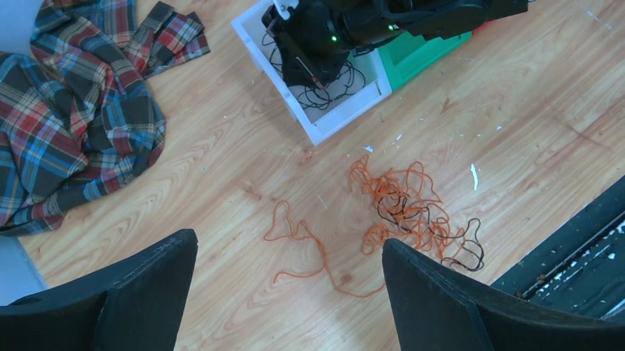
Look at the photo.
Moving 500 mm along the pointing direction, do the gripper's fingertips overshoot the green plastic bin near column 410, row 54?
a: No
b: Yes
b
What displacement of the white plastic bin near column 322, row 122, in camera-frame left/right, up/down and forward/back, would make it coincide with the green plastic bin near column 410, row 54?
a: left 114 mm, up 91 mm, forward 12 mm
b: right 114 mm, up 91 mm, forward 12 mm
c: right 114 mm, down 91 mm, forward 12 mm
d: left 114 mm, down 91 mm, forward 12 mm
b
